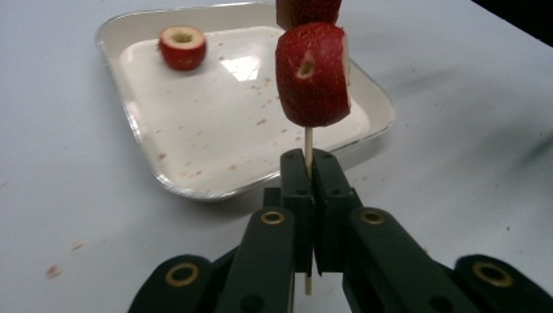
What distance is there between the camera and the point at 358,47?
0.255 meters

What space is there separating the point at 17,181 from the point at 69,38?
0.366 ft

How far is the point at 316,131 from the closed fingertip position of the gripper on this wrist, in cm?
6.8

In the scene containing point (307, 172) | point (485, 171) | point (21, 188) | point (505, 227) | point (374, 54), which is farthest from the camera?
point (374, 54)

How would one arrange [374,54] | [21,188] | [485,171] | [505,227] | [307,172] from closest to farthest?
[307,172]
[21,188]
[505,227]
[485,171]
[374,54]

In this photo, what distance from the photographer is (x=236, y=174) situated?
14.5 centimetres

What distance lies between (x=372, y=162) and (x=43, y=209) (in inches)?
6.59

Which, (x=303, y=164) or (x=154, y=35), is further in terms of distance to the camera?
(x=154, y=35)

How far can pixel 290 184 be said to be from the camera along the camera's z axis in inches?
3.22

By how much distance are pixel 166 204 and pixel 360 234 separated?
0.321 ft

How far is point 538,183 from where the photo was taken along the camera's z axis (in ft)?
0.628

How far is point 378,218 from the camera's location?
69 mm

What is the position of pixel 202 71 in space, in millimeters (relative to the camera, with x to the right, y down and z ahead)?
(-49, -57, 187)

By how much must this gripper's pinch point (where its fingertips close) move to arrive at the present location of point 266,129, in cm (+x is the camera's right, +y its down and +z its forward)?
(-1.5, -2.3, 5.4)

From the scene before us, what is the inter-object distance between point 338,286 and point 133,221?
93mm

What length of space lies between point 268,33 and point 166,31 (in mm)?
88

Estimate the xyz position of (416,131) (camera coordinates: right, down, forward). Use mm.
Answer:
(99, -18, 199)

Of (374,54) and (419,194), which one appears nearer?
(419,194)

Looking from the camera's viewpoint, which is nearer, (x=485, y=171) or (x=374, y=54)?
(x=485, y=171)

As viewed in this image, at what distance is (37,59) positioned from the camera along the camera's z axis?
17.0cm

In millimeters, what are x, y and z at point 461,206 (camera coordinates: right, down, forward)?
(108, 29, 165)

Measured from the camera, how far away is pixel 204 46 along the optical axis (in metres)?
0.178

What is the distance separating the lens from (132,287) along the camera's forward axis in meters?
0.109

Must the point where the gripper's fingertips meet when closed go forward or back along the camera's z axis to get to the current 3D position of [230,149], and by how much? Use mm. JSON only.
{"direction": "forward", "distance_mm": 40}

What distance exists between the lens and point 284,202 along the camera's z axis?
7.6 cm

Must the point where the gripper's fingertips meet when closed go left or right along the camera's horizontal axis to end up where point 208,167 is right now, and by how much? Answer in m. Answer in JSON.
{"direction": "left", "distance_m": 0.045}

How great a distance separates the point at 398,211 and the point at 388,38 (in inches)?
7.69
